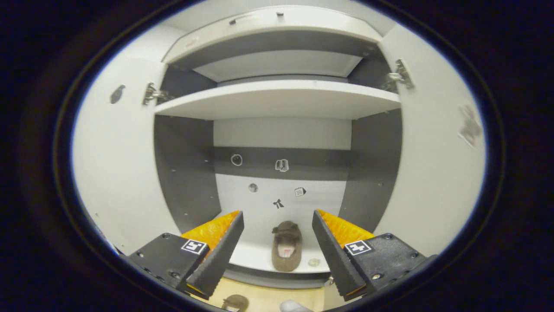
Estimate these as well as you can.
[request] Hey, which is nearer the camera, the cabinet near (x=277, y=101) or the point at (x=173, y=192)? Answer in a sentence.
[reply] Depth-wise, of the cabinet near (x=277, y=101) and the point at (x=173, y=192), the nearer is the cabinet near (x=277, y=101).
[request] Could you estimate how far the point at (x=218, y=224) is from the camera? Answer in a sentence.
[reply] Along the camera's viewing axis, the point at (x=218, y=224) is 108 mm out.
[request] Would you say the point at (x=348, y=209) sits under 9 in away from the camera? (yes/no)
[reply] no
